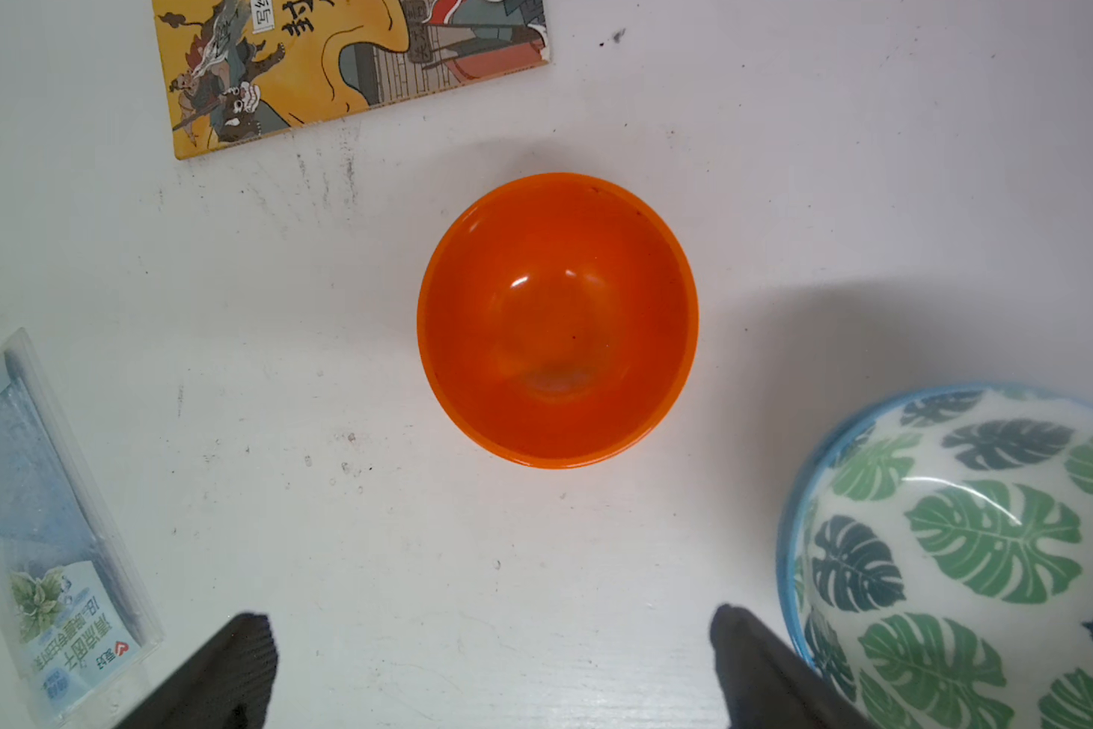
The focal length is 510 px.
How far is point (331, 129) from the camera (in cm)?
29.3
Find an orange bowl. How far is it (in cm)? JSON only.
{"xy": [556, 319], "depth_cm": 24.7}
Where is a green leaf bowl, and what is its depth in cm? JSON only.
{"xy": [1005, 573], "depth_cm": 19.0}
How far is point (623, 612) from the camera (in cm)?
23.6
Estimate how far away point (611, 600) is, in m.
0.24
